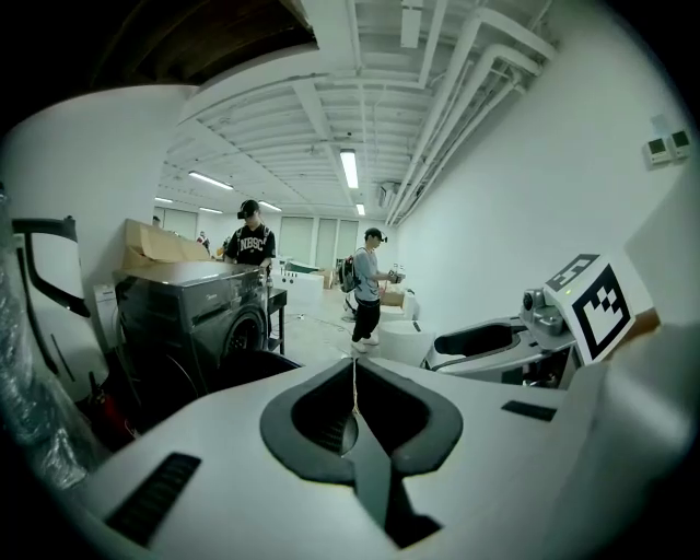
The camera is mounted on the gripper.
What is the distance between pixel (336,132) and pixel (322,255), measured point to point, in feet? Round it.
Estimated: 12 ft.
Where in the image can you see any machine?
(201,318)
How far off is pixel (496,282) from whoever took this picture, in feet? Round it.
3 ft or so.
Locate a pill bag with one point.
No pill bag in view, so I can't say.
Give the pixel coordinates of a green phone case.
I don't see the green phone case anywhere in the frame.
